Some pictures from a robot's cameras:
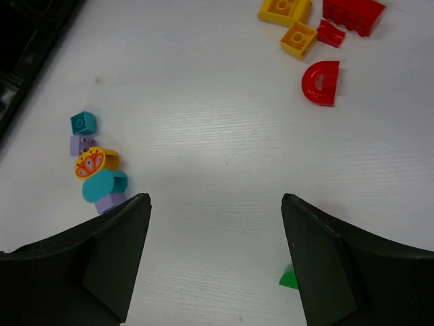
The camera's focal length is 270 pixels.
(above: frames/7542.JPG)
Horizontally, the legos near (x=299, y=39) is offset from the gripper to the right.
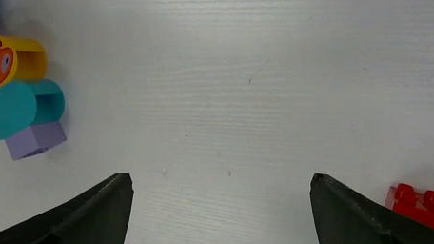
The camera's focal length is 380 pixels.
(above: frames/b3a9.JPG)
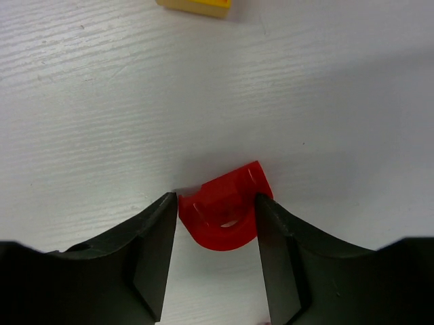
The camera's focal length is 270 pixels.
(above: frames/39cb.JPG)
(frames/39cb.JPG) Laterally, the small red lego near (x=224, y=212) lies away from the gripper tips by 0.005m right.
